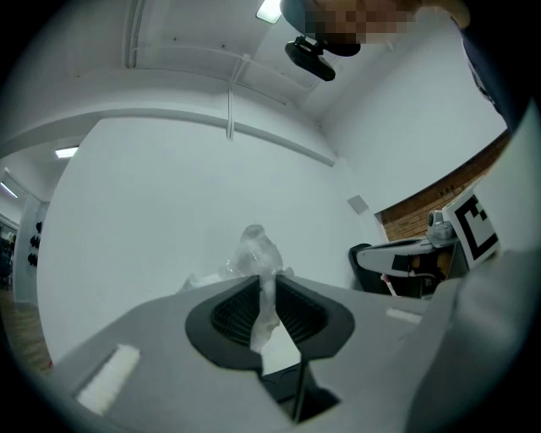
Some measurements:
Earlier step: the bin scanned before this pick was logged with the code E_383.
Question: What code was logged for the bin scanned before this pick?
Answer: The bin was logged with the code E_383.

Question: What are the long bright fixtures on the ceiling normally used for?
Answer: They are normally used for lighting the room.

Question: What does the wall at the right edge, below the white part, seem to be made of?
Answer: The brown part of the wall seems to be made of brick or wood.

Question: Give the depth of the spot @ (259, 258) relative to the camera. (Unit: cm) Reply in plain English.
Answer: Relative to the camera, the spot @ (259, 258) sits at a depth of 11.6 cm.

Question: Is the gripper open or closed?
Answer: Nearly closed, pinching something

